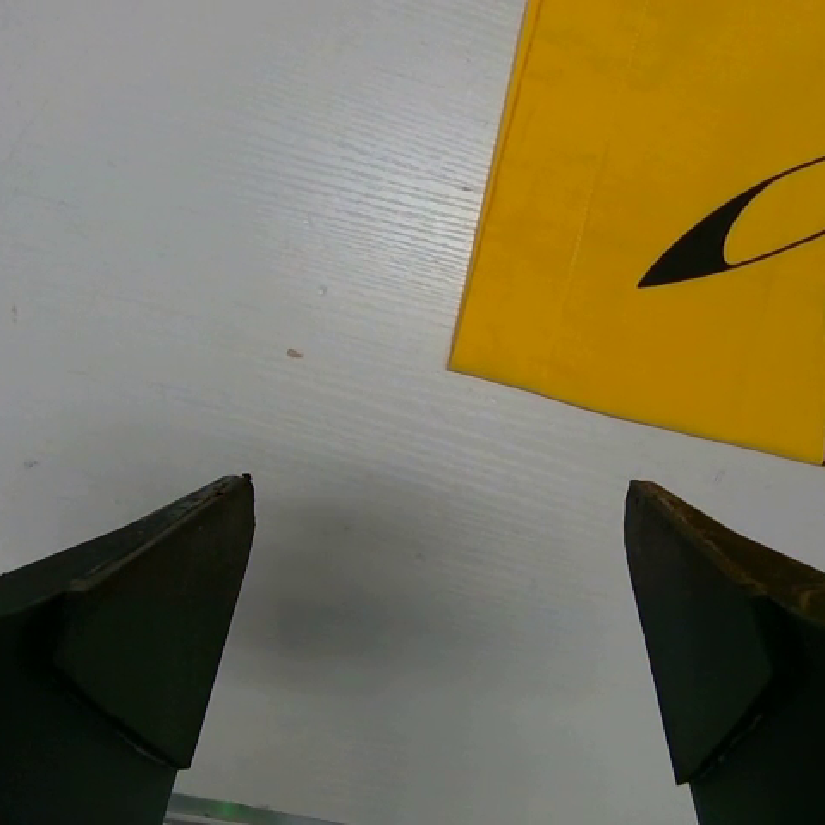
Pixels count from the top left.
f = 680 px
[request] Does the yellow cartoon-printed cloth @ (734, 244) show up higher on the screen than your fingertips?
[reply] yes
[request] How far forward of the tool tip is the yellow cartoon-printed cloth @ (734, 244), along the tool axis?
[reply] approximately 16.6 centimetres
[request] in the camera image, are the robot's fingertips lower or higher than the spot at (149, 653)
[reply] higher
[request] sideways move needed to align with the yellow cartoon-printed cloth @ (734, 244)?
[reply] 12.5 centimetres right
